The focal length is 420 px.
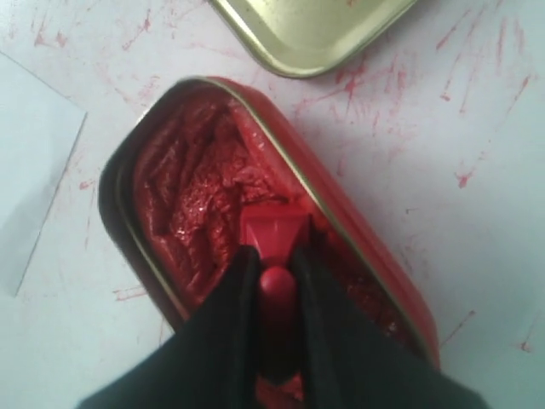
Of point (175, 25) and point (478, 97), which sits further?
point (175, 25)

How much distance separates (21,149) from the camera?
0.208m

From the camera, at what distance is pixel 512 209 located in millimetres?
145

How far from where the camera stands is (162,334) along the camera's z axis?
18.9 cm

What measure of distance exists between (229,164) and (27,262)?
13.3 cm

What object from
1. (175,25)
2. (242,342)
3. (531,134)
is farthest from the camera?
(175,25)

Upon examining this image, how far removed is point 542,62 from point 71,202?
0.658ft

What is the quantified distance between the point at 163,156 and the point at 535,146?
0.126m

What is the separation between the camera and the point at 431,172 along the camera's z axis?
0.499ft

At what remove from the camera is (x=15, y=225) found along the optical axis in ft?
0.693

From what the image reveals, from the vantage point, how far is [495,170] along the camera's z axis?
5.74 inches

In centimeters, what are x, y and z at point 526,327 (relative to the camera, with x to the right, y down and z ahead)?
(8.7, 4.8, 14.4)

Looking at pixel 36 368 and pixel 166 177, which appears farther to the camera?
pixel 36 368

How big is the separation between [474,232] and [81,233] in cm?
16.9

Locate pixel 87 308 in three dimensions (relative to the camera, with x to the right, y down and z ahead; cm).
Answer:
(-8.7, 5.8, 20.0)

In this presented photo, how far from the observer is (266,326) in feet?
0.325

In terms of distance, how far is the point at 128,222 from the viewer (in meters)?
0.151
